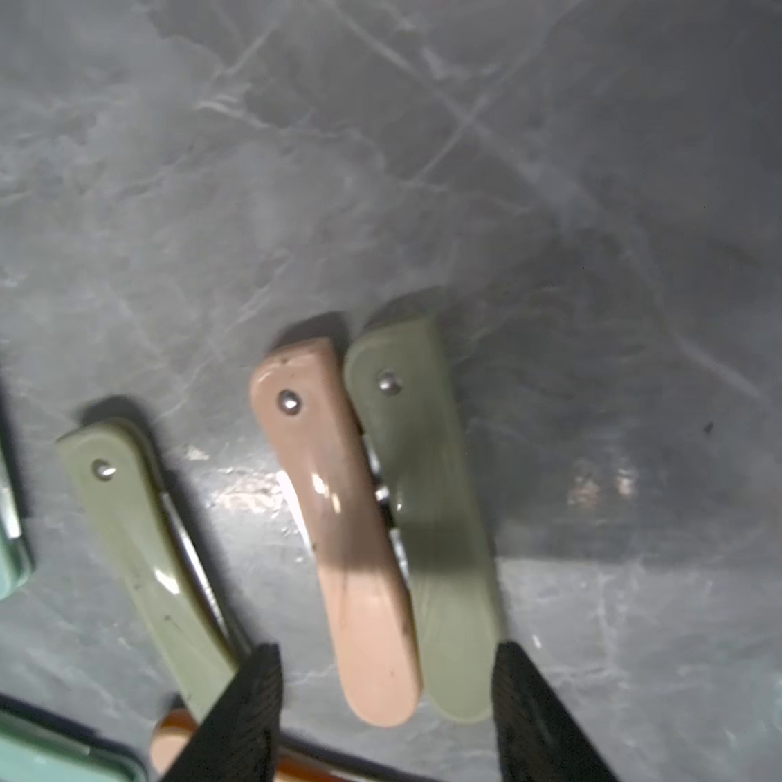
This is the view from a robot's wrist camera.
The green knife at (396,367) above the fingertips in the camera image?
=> Yes.
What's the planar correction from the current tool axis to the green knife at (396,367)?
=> It's 4 millimetres to the right and 49 millimetres up in the gripper's frame.
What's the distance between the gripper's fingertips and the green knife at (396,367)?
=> About 59 millimetres from the green knife at (396,367).
